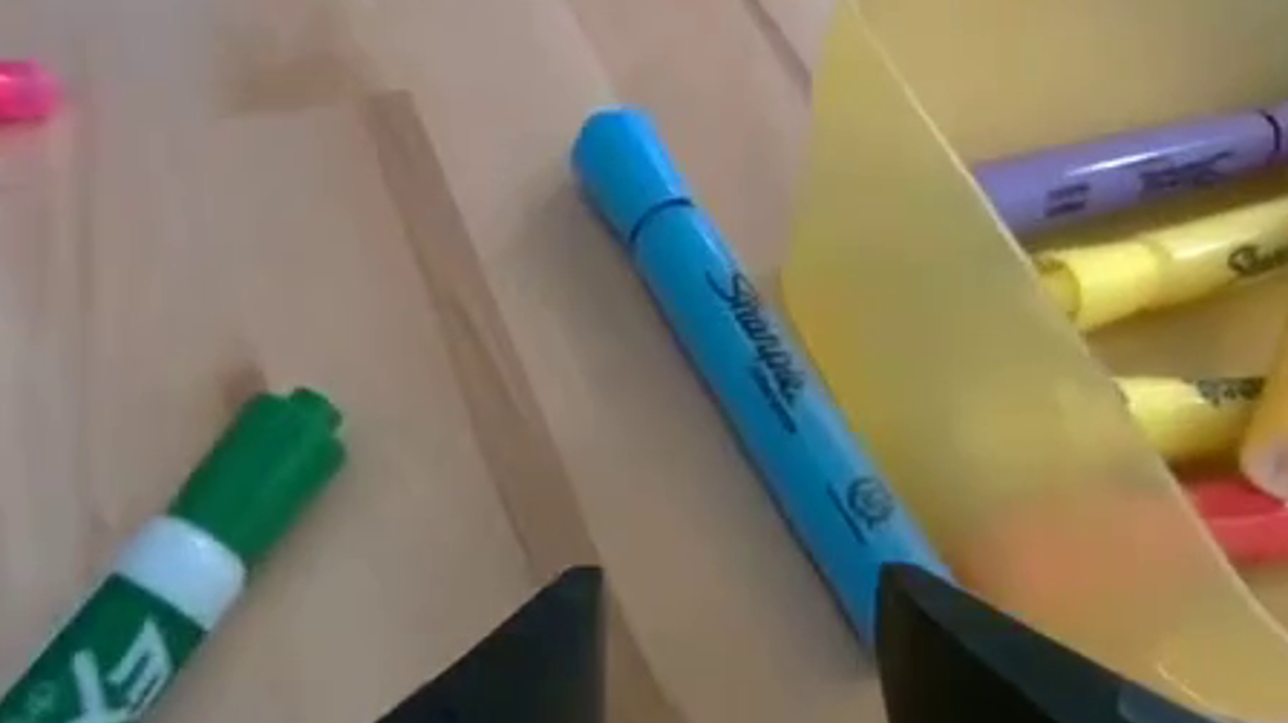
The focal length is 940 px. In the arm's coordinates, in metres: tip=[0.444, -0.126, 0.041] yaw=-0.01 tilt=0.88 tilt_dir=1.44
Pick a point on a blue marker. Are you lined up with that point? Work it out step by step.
Blue marker: at (857, 531)
Where the gripper would land if it went straight down: (694, 715)
Gap right in the image ≈ 0.025 m
Gap up in the image ≈ 0.027 m
Image right, in the arm's axes = (cos(yaw), sin(yaw)) = (cos(-0.01), sin(-0.01)) = (1.000, -0.010)
Image up, in the arm's axes = (-sin(yaw), cos(yaw)) = (0.010, 1.000)
Move = gap right × image right + gap up × image up = 0.025 × (1.000, -0.010) + 0.027 × (0.010, 1.000) = (0.025, 0.027) m
New position = tip + move = (0.444, -0.126) + (0.025, 0.027) = (0.469, -0.099) m
Distance to move = √(0.025² + 0.027²) = 0.037 m
Lined up (within 0.02 m)? 0.037 ≥ 0.02, so no
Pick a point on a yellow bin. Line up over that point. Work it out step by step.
Yellow bin: at (1009, 47)
Where the gripper would land if it went straight down: (694, 715)
Gap right in the image ≈ 0.056 m
Gap up in the image ≈ 0.117 m
Image right, in the arm's axes = (cos(yaw), sin(yaw)) = (cos(-0.01), sin(-0.01)) = (1.000, -0.010)
Image up, in the arm's axes = (-sin(yaw), cos(yaw)) = (0.010, 1.000)
Move = gap right × image right + gap up × image up = 0.056 × (1.000, -0.010) + 0.117 × (0.010, 1.000) = (0.057, 0.116) m
New position = tip + move = (0.444, -0.126) + (0.057, 0.116) = (0.501, -0.010) m
Distance to move = √(0.057² + 0.116²) = 0.129 m
Lined up before the move (within 0.02 m)? 0.129 ≥ 0.02, so no
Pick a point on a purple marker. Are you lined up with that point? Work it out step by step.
Purple marker: at (1056, 185)
Where the gripper would land if it went straight down: (694, 715)
Gap right in the image ≈ 0.077 m
Gap up in the image ≈ 0.110 m
Image right, in the arm's axes = (cos(yaw), sin(yaw)) = (cos(-0.01), sin(-0.01)) = (1.000, -0.010)
Image up, in the arm's axes = (-sin(yaw), cos(yaw)) = (0.010, 1.000)
Move = gap right × image right + gap up × image up = 0.077 × (1.000, -0.010) + 0.110 × (0.010, 1.000) = (0.078, 0.109) m
New position = tip + move = (0.444, -0.126) + (0.078, 0.109) = (0.522, -0.017) m
Distance to move = √(0.078² + 0.109²) = 0.134 m
Lined up (within 0.02 m)? 0.134 ≥ 0.02, so no
